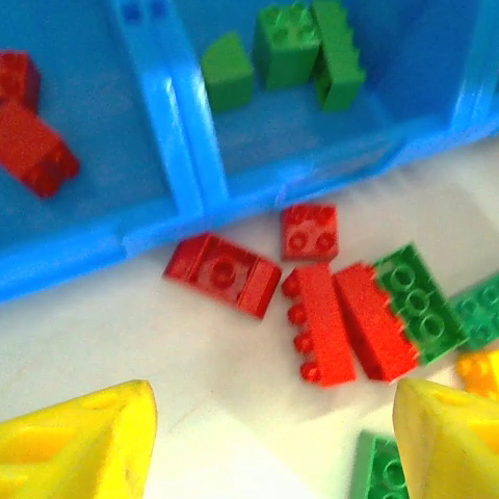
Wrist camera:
If this image loads line by line from the top down, which of the red studded plastic brick located at 229,272 or the red lego located at 11,132 appears on screen first? the red lego
If you're looking at the red studded plastic brick located at 229,272 in the image and want to look at the red lego located at 11,132 next, which way do you shift your gaze, right or left? left
Should the camera pan left to bring the red lego located at 11,132 to the centre of the shot? yes
